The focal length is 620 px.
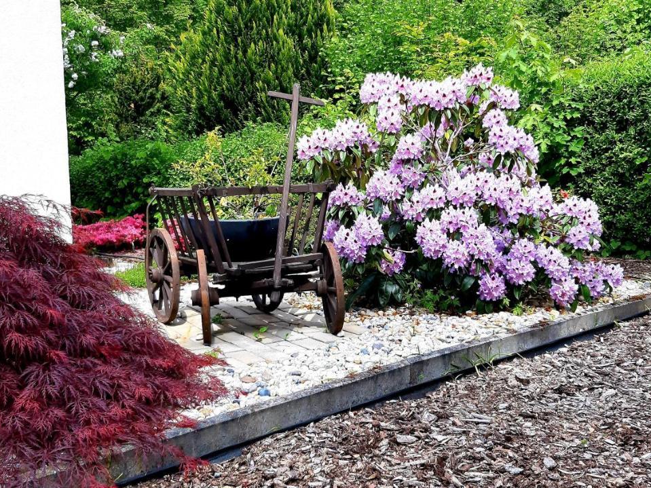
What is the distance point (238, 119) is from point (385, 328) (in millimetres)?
6308

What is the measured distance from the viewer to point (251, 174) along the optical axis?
6.18 m

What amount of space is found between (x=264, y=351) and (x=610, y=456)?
5.92 feet

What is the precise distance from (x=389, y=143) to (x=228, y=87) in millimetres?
5455

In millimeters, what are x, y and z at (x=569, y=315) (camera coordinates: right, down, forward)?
(1657, 490, 4355)

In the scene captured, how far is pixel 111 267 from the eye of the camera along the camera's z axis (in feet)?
21.5

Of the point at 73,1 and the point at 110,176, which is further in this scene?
the point at 73,1

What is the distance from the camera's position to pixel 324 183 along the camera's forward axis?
3.89m

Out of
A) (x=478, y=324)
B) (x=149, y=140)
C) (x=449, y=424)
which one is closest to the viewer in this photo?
(x=449, y=424)

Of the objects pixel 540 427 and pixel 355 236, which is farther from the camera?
pixel 355 236

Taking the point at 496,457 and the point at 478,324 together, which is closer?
the point at 496,457

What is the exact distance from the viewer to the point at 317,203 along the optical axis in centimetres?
604

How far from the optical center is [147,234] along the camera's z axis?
4.25 metres

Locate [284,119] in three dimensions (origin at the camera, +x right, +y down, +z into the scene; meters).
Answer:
(-0.59, -1.79, 8.89)

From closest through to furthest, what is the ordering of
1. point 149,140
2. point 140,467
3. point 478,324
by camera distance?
point 140,467 < point 478,324 < point 149,140

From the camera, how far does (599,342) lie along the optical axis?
167 inches

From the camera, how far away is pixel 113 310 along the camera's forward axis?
2.63 meters

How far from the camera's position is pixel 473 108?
181 inches

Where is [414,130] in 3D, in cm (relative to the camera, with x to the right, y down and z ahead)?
(66, -85, 472)

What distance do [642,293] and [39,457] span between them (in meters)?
4.60

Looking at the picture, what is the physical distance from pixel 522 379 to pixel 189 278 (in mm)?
3417

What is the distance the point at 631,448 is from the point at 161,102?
438 inches

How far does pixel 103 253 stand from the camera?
7722 millimetres
